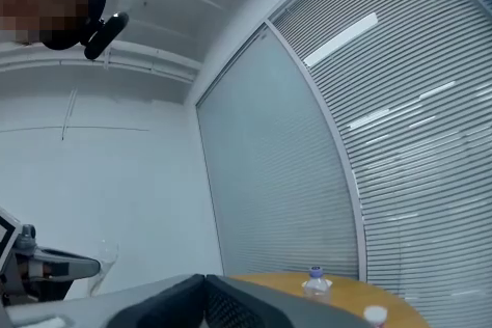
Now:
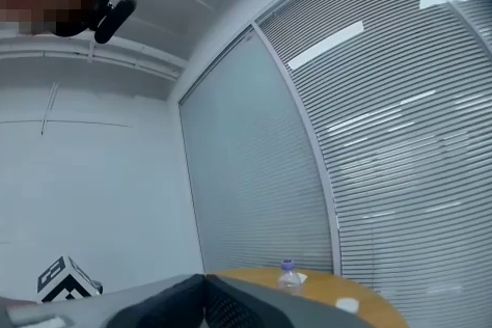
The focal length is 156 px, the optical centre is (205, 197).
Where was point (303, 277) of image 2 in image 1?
[329, 283]
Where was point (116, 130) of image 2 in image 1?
[135, 134]
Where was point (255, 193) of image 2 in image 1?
[277, 195]
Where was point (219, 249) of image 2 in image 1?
[239, 253]
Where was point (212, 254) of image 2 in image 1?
[232, 259]
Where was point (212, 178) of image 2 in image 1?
[232, 180]
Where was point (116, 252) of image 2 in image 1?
[136, 254]
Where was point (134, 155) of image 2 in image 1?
[153, 158]
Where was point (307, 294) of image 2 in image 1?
[332, 301]
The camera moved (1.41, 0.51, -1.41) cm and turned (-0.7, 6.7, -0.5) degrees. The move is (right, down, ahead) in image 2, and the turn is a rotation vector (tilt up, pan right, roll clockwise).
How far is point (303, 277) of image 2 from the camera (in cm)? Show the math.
Match in image 1: (329, 283)
Lens distortion: too large to triangulate
Depth by eye ~ 58.5 cm
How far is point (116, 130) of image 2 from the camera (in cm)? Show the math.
Match in image 1: (135, 134)
Lens distortion: too large to triangulate
Depth by eye ~ 143.8 cm
